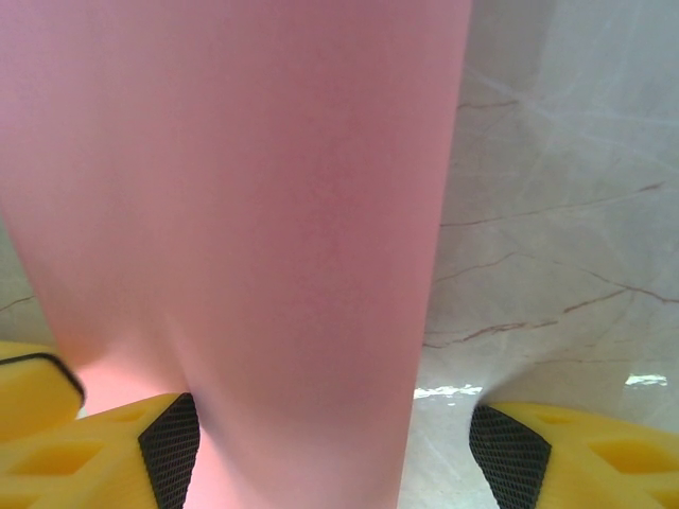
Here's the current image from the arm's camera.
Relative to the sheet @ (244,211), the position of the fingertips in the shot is lower.
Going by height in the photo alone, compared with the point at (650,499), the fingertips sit higher.
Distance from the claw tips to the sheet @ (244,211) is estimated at 5.1 centimeters.
